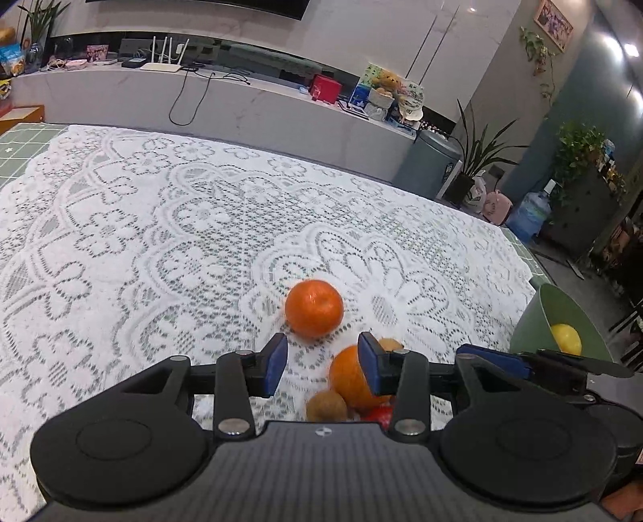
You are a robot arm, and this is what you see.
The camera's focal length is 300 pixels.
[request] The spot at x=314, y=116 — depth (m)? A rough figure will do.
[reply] 1.4m
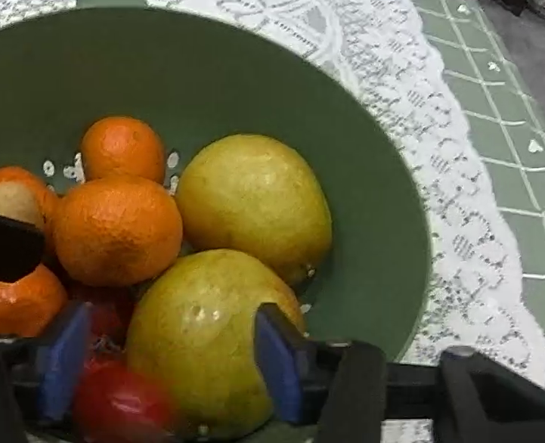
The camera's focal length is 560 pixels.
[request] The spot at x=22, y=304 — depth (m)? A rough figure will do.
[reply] 0.2m
